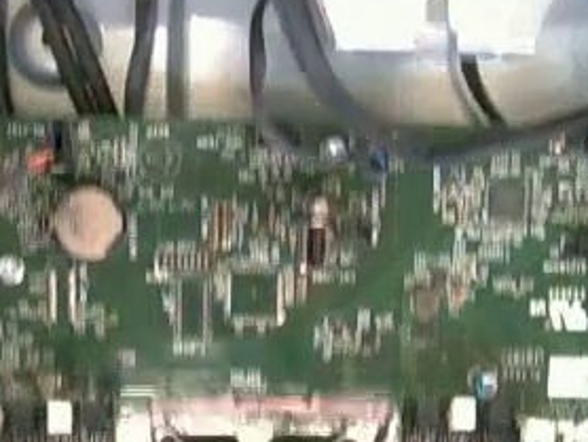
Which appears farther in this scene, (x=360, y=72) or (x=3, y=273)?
(x=360, y=72)

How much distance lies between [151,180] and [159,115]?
0.024 metres

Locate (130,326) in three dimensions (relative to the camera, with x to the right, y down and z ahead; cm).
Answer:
(-4.9, 3.2, 24.8)

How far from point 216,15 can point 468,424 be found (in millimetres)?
142

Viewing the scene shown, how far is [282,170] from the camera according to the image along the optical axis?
250 millimetres

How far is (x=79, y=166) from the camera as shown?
244mm

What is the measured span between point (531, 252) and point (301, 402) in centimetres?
8.2

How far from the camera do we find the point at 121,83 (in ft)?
0.848

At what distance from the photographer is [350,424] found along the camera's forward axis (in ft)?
0.827

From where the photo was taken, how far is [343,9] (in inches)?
6.52

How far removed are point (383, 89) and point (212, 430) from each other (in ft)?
0.378

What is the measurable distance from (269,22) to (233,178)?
0.050 m

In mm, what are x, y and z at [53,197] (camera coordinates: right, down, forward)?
(-71, -7, 243)

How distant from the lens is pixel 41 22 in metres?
0.249

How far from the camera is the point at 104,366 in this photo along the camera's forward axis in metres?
0.247

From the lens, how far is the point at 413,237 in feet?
0.832

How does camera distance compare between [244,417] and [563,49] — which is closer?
[244,417]

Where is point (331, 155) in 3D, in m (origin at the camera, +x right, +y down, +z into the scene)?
(0.010, -0.019, 0.249)

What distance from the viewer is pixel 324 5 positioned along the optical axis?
165 millimetres

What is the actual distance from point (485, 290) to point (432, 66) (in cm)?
7.0

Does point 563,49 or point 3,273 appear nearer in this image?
point 3,273
